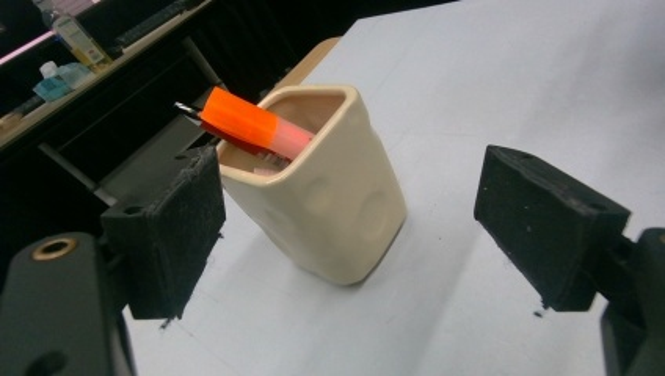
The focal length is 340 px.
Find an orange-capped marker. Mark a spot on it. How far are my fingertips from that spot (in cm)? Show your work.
Where the fingertips would meet: at (348, 174), depth ≈ 10.8 cm
Orange-capped marker: at (240, 119), depth ≈ 19.0 cm
Forward = object depth - fingertip depth = 19.0 - 10.8 = 8.2 cm
Right of the fingertips ≈ -5.6 cm
Down from the fingertips ≈ -3.4 cm
Total distance = sqrt(forward^2 + right^2 + down^2) = sqrt(8.2^2 + (-5.6)^2 + (-3.4)^2) = 10.5 cm
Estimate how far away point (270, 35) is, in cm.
225.1
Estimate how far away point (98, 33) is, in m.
1.434
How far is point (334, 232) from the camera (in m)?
0.187
